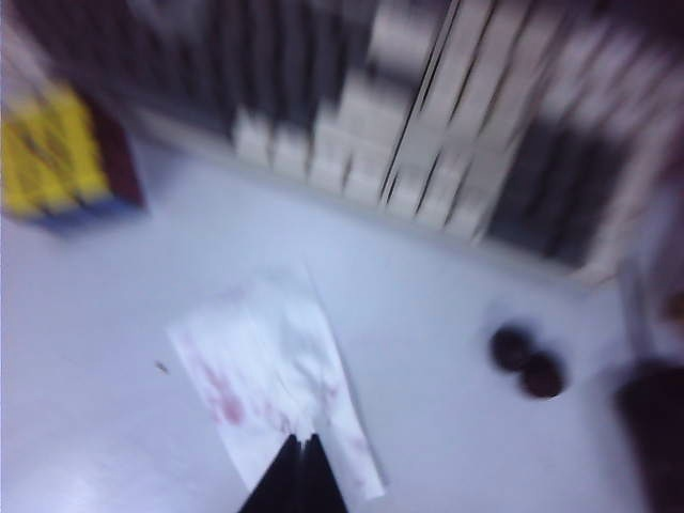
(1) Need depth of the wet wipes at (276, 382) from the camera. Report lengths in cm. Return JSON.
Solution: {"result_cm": 32}
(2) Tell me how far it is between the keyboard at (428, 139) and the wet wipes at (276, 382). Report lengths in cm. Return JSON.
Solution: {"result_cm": 18}
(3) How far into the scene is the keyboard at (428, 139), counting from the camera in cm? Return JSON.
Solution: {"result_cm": 29}
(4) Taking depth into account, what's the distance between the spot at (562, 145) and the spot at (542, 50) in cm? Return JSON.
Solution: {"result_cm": 6}
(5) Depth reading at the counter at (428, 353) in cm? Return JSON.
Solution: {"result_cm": 33}
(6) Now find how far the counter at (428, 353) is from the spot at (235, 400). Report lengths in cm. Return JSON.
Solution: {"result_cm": 13}
